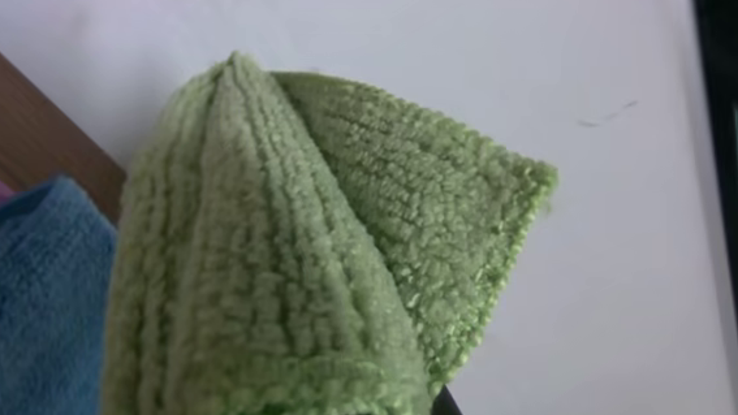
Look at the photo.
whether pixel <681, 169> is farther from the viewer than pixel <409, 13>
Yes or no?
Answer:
Yes
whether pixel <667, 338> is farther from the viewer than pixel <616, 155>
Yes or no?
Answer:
Yes
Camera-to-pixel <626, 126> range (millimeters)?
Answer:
286
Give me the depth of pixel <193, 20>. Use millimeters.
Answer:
257
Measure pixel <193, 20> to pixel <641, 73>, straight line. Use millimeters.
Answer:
283
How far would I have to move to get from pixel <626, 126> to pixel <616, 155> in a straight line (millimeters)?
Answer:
22
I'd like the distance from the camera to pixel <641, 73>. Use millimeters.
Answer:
268
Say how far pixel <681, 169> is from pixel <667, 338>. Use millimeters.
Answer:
194
